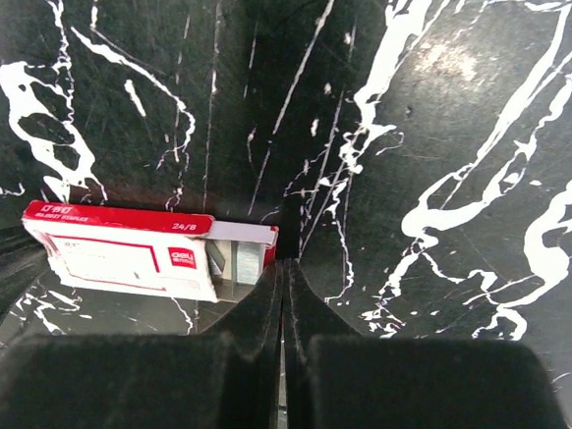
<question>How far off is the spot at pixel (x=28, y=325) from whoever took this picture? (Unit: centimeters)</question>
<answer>It's roughly 21.8 cm from the lens.</answer>
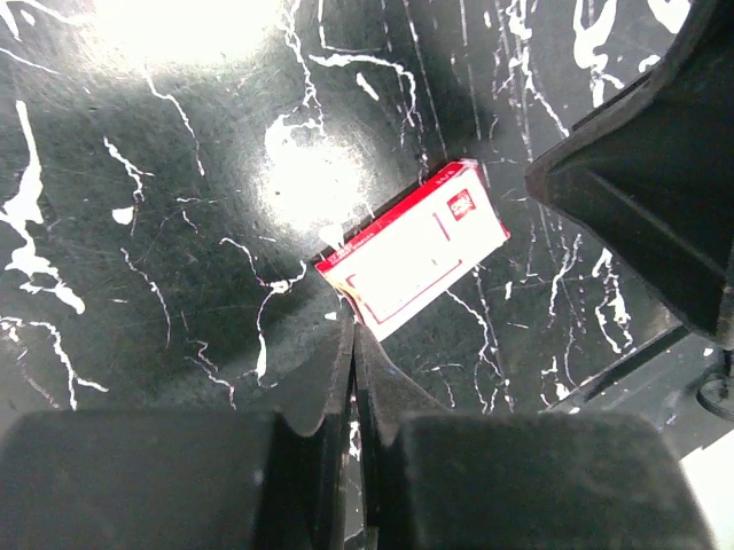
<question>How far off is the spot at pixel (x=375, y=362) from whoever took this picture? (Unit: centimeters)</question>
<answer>It's roughly 10.5 cm from the lens.</answer>
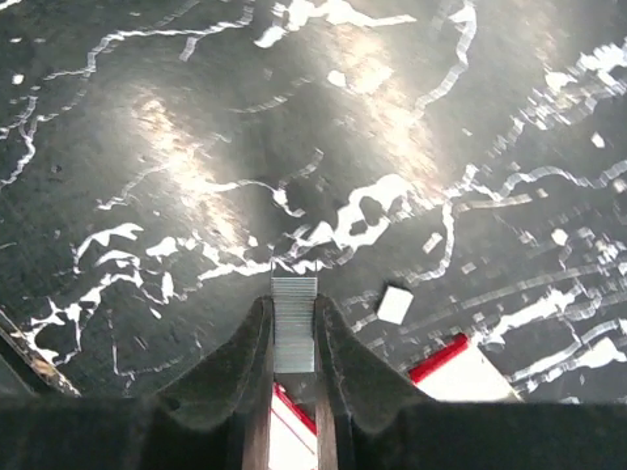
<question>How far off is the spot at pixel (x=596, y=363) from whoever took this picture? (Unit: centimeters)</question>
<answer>It's roughly 28.9 cm from the lens.</answer>
